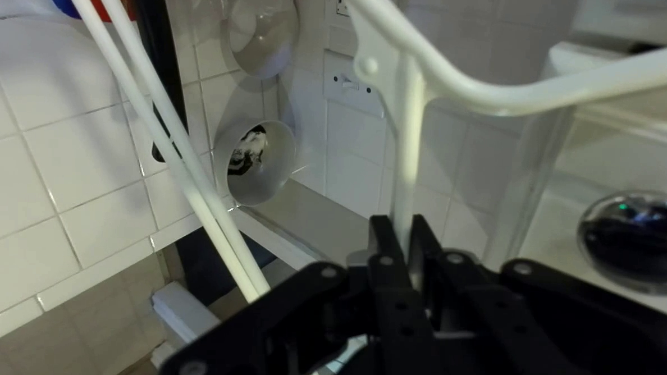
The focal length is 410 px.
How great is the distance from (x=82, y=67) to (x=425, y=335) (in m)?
0.508

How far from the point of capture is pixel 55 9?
1.381ft

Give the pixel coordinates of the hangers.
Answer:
[407,154]

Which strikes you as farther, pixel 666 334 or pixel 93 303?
pixel 93 303

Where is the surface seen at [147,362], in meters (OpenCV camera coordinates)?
(-0.971, 0.916, 2.123)

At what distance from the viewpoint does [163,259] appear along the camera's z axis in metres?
1.918

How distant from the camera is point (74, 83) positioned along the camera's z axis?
1.514 feet

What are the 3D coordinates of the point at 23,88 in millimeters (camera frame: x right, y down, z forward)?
(-325, -103, 427)

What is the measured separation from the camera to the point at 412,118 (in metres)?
0.142

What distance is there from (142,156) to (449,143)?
0.409 metres

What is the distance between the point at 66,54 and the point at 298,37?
30.2 centimetres

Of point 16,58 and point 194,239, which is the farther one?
point 194,239

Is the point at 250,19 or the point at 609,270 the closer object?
the point at 609,270

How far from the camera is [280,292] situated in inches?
4.32

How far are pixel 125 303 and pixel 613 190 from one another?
6.828 feet

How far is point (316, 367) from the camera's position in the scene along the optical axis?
0.114 meters

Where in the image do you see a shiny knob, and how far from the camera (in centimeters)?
[635,242], 11.4 centimeters

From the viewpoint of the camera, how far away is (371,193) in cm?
65.7

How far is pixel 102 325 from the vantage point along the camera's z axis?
1.808 m
